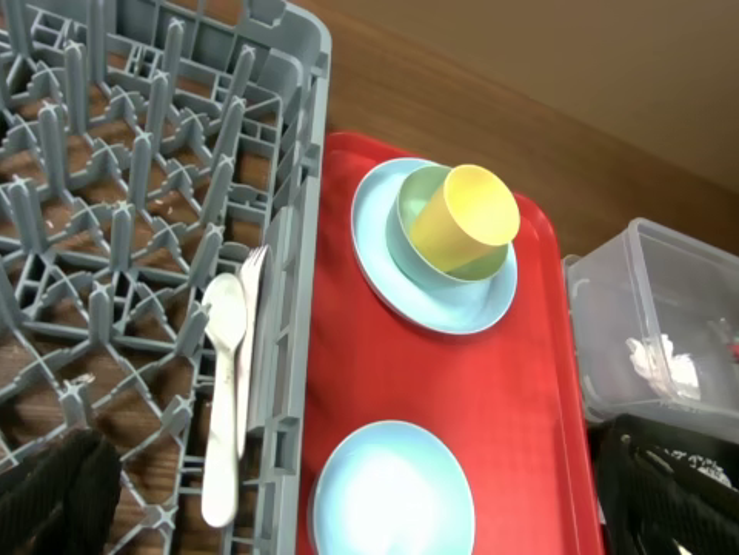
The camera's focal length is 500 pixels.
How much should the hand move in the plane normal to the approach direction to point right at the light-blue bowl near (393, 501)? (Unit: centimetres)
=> Right: 2.6 cm, then down: 23.2 cm.
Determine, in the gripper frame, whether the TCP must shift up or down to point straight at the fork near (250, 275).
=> Down.
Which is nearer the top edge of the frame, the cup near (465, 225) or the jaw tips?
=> The cup near (465, 225).
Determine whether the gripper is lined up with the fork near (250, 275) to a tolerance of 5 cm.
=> No.
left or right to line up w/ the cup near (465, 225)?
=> Right.
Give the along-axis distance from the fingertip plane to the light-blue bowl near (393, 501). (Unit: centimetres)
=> 18.3 cm.
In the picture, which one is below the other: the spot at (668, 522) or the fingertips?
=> The spot at (668, 522).
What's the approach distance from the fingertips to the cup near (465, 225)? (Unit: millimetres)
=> 304 mm.
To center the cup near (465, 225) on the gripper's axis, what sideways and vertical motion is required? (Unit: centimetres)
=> Right: 8.6 cm, then down: 6.4 cm.
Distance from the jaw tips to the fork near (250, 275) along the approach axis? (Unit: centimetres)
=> 25.2 cm.
